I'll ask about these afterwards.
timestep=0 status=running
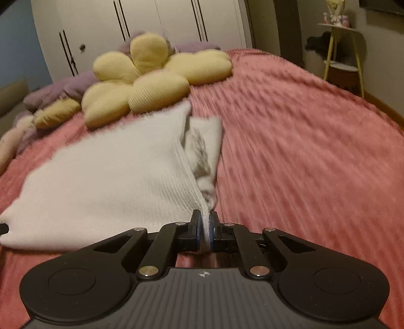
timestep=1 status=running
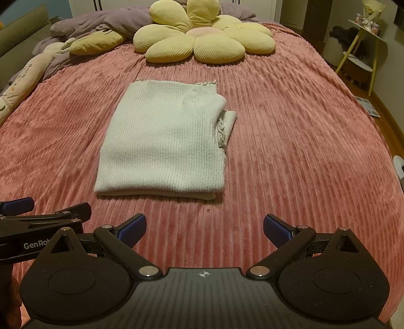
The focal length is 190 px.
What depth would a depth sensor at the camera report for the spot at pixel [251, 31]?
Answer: Close to 20.4 in.
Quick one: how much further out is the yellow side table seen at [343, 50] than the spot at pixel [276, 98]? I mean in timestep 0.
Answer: Approximately 38.5 in.
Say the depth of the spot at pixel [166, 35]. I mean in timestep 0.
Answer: 62.7 in, roughly.
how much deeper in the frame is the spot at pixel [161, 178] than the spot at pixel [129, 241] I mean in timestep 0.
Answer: Approximately 4.0 in.
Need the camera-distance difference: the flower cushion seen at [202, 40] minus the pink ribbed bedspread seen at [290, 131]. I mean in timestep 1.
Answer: Around 6.2 in, I think.
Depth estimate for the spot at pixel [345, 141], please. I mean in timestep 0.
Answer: I'd estimate 7.5 in.
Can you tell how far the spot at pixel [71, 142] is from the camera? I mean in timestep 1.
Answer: Estimated at 13.7 in.
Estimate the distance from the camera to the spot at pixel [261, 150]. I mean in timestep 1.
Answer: It's 12.0 in away.
